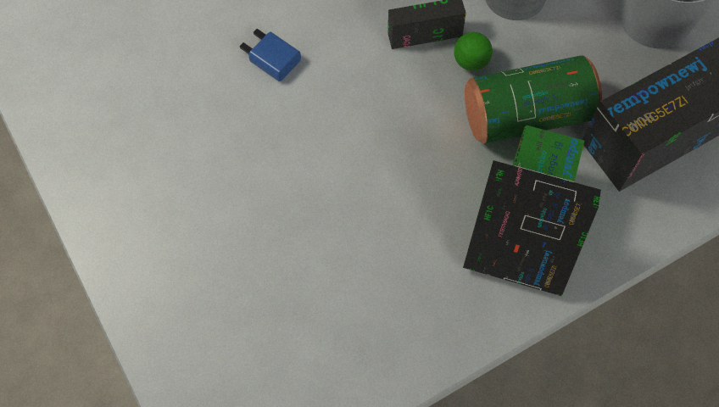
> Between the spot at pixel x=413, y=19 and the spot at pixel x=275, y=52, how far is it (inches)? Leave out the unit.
5.8
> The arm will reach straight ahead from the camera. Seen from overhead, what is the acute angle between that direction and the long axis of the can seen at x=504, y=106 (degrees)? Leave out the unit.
79
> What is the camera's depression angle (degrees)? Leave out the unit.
67
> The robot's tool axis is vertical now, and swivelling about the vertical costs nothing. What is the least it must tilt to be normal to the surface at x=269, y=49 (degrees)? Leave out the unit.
0
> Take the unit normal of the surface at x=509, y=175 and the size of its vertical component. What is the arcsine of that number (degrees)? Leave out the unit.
67
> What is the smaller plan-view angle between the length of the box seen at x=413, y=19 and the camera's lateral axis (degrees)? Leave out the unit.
11
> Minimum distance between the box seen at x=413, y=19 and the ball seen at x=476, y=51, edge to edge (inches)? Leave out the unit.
0.5
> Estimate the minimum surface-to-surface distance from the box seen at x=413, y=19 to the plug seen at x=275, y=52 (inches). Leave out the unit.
3.8
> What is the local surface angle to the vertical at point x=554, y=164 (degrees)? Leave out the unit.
90
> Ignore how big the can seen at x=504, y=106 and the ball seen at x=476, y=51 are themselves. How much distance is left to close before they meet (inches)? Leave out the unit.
0.9
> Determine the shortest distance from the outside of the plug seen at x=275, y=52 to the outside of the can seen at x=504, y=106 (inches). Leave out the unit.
7.0
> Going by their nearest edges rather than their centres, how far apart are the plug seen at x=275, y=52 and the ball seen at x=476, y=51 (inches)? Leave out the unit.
6.3
